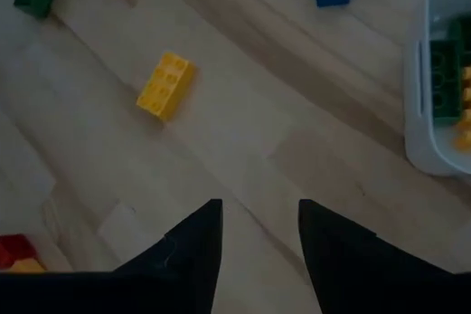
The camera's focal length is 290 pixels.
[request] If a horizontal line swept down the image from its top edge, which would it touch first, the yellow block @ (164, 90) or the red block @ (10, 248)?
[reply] The yellow block
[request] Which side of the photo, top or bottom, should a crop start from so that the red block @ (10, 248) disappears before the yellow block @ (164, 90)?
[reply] Bottom
